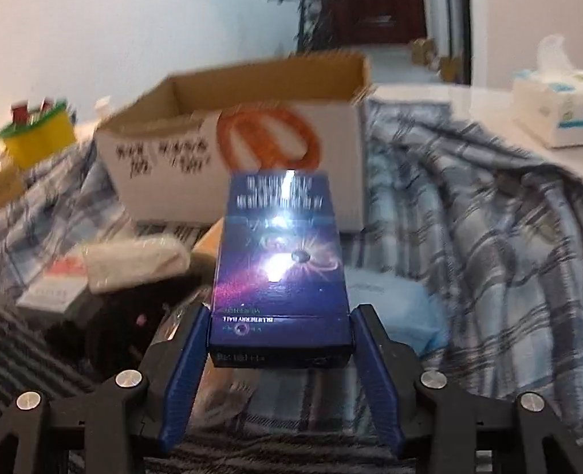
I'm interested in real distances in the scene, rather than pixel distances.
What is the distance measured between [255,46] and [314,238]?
215.9cm

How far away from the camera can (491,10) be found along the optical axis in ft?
3.27

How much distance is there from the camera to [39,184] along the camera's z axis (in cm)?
34.9

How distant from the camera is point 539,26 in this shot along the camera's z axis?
95.5 cm

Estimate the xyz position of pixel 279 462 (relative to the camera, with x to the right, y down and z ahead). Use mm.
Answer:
(-4, 89, 118)

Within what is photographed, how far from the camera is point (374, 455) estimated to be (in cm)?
11.3

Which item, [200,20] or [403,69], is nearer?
[200,20]

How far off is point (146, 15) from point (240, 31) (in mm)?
828

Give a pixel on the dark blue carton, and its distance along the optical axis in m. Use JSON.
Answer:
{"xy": [281, 263], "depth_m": 0.129}

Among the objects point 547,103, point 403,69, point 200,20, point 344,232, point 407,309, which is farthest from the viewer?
point 403,69

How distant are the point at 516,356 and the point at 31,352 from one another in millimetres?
260

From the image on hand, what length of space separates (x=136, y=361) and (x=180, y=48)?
4.775ft

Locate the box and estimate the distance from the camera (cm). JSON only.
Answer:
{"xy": [238, 143], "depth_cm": 21.6}

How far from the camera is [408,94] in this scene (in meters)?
0.44

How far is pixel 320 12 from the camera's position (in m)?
2.01

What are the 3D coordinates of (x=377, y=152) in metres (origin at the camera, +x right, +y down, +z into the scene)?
(0.080, -0.078, 0.316)

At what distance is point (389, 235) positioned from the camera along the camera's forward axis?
9.03 inches

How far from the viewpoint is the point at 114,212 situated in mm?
323

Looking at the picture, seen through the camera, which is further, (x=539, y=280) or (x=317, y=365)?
(x=539, y=280)
